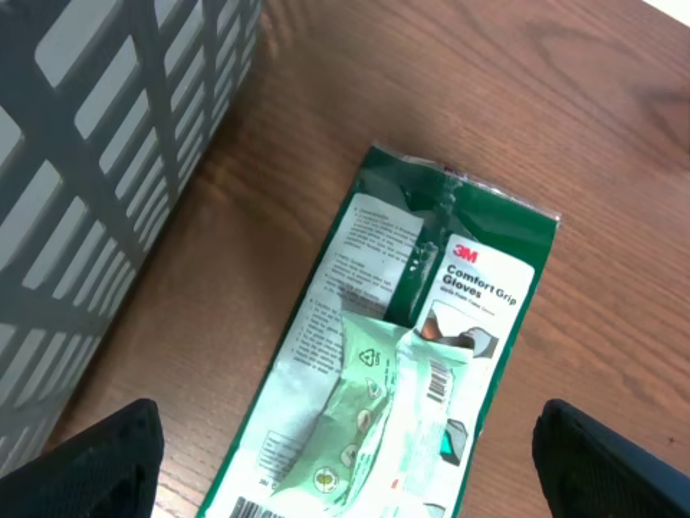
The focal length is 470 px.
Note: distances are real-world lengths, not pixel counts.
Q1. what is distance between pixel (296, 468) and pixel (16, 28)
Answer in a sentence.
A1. Pixel (296, 468) and pixel (16, 28) sit about 223 mm from each other.

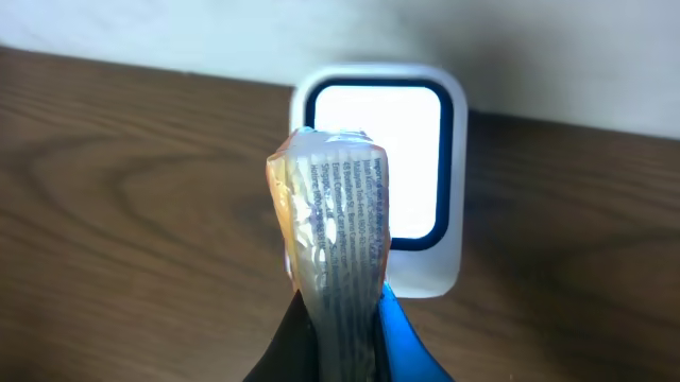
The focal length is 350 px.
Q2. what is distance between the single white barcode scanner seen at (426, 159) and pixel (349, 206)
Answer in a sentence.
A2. The single white barcode scanner seen at (426, 159) and pixel (349, 206) sit about 110 mm from each other.

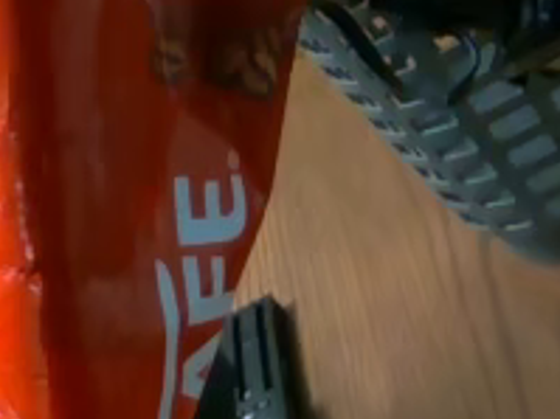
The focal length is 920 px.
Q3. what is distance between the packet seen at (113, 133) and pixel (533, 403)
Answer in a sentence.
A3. The packet seen at (113, 133) and pixel (533, 403) sit about 513 mm from each other.

